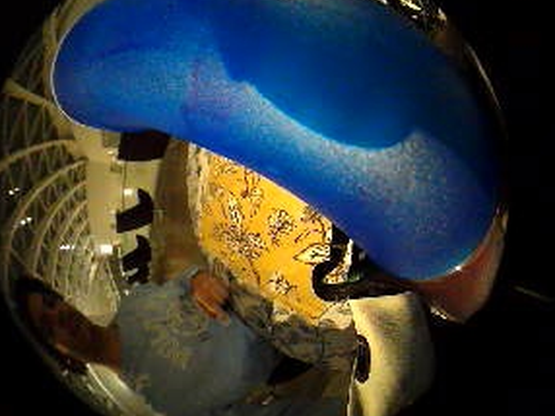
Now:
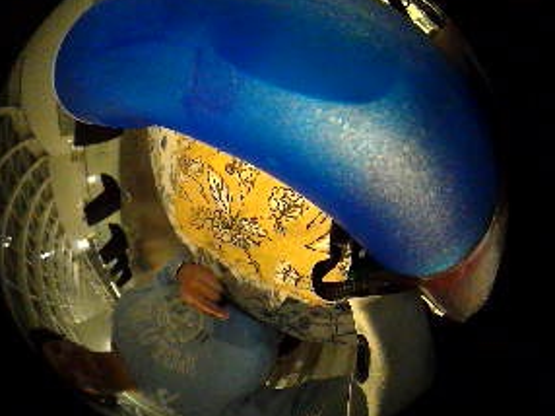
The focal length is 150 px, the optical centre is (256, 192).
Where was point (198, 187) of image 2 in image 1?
[221, 206]
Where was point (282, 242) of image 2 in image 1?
[276, 254]
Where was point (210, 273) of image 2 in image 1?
[220, 281]
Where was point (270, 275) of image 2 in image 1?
[266, 284]
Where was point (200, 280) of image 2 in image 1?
[211, 286]
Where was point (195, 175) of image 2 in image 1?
[219, 197]
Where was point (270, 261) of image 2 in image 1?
[267, 271]
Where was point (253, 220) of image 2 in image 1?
[257, 235]
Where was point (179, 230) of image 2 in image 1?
[201, 241]
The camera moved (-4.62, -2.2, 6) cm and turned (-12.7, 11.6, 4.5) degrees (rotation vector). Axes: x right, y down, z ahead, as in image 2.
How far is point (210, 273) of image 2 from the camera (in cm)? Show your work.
In image 1: (220, 281)
Lens distortion: too large to triangulate
Depth: about 30.4 cm
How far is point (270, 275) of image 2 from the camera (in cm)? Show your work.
In image 1: (266, 284)
Lens distortion: too large to triangulate
Depth: about 22.0 cm
